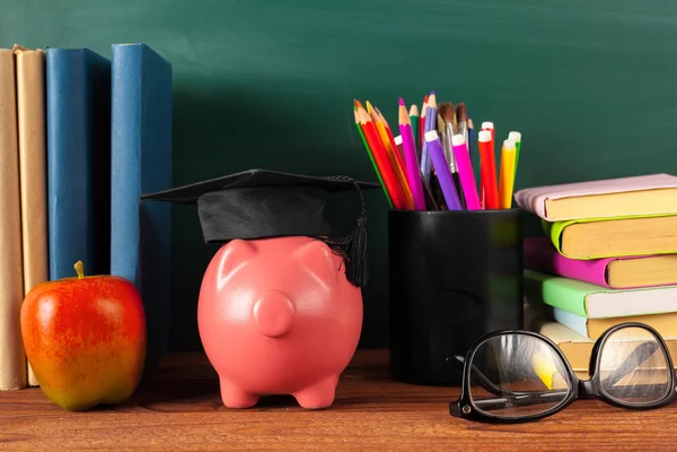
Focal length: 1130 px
The black pencil holder at [449, 287] to the pink piggy bank at [279, 320], how far?

128 millimeters

What depth does the camera see the dark blue book at [142, 177] at?

707 millimeters

Let me know the depth of the yellow book at [32, 168].

699 millimeters

Please tell me the depth of the black pencil holder as seen from the camera.

695 millimeters

Say the depth of the pink piggy bank.

617 millimeters

Give me the direct distance from the red apple at [85, 339] to the yellow book at [32, 168].

121 millimeters

The black graduation cap is how far from the camera?

652 millimeters

I'd like to know the distance between the dark blue book at [142, 177] and the black graduation cap at [274, 210].

104 millimeters

